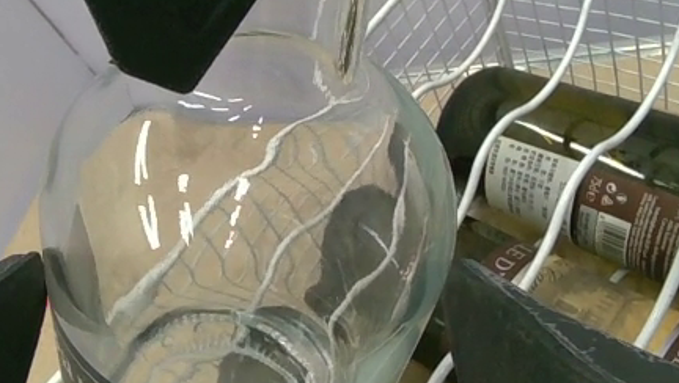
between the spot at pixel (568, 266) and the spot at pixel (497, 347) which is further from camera the spot at pixel (568, 266)
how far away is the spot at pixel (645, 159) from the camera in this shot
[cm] 30.0 centimetres
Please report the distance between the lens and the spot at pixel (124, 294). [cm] 11.9 centimetres
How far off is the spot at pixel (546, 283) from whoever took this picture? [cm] 27.8 centimetres
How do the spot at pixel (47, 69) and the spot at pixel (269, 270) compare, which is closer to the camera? the spot at pixel (269, 270)
